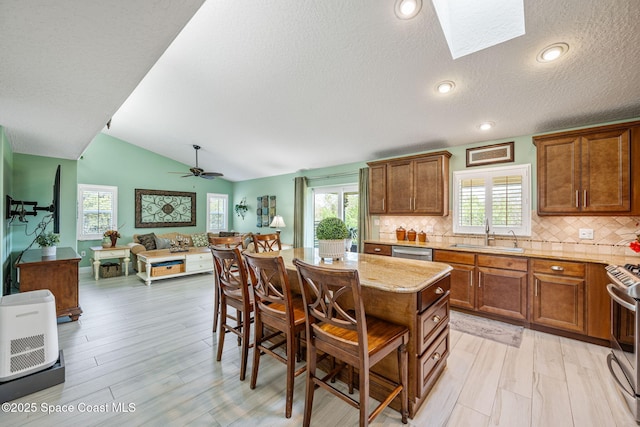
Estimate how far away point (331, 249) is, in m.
2.346
